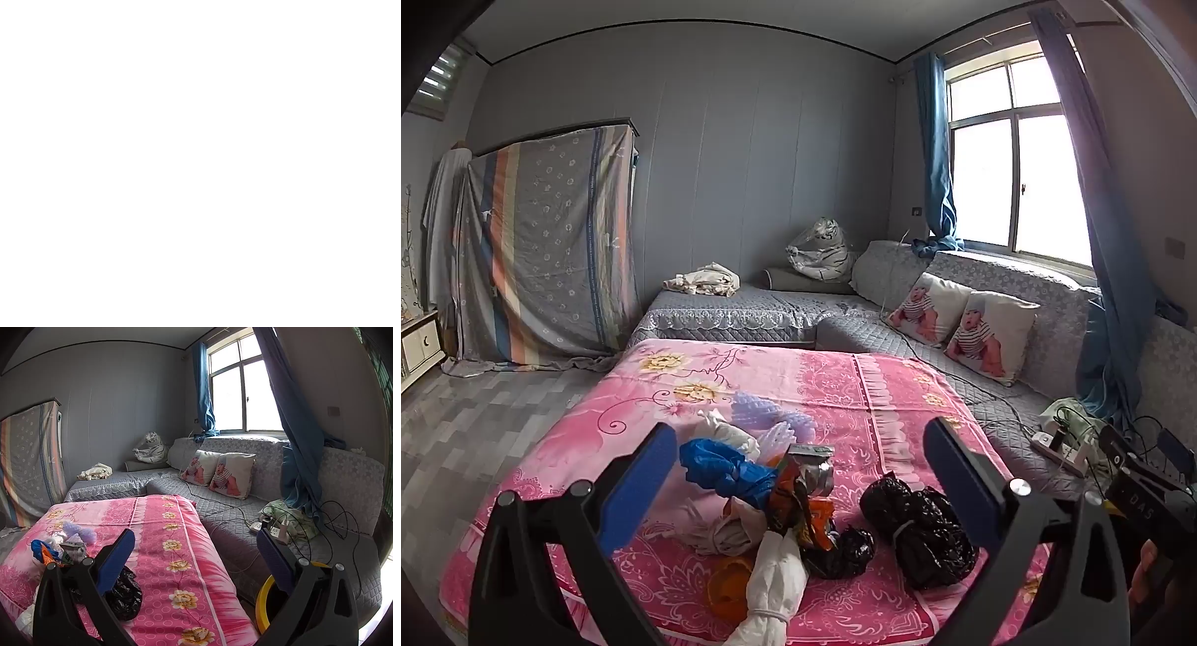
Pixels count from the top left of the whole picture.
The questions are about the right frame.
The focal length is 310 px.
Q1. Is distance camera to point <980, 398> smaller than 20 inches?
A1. no

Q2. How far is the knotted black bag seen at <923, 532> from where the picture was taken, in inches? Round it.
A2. Close to 9 inches.

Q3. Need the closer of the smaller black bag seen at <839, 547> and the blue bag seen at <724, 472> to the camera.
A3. The smaller black bag is closest.

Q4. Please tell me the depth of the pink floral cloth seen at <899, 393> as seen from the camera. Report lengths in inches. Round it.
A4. The pink floral cloth seen at <899, 393> sits about 23 inches away.

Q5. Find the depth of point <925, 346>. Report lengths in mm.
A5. Looks like 1357 millimeters.

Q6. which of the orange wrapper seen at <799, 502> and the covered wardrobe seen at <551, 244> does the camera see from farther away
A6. I'd go with the covered wardrobe.

